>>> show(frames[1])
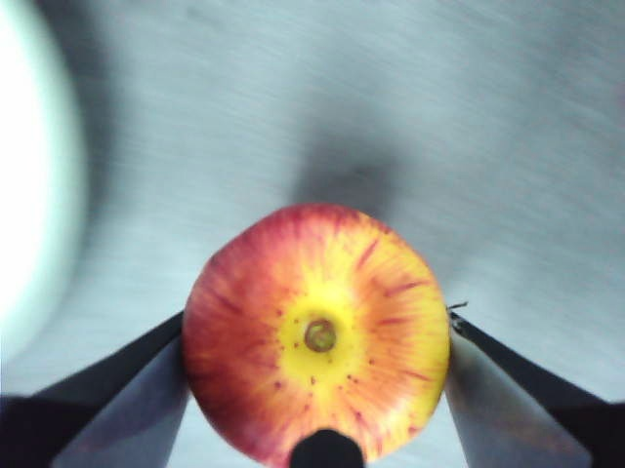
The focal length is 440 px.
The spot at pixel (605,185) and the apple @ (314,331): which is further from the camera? the spot at pixel (605,185)
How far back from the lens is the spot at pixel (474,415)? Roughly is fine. around 104 mm
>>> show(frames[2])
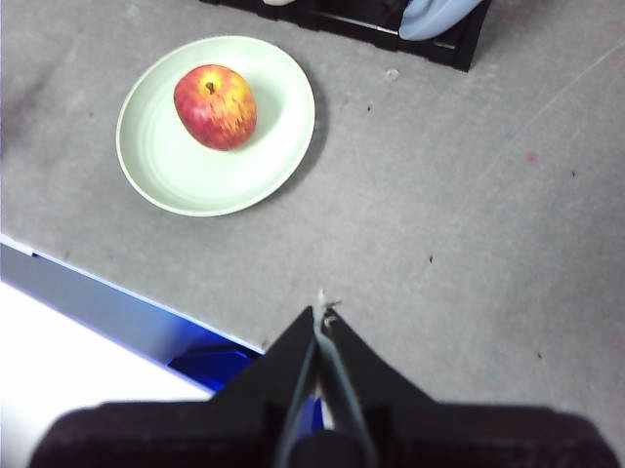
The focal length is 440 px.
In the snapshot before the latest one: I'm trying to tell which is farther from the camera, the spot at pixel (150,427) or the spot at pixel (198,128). the spot at pixel (198,128)
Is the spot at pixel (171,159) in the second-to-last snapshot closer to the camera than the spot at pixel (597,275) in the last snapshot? yes
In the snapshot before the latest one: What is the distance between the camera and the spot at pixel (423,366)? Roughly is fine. around 98 mm
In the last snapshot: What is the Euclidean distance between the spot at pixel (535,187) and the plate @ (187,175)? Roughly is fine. around 328 mm
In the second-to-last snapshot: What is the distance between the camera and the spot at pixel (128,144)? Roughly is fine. around 183 mm
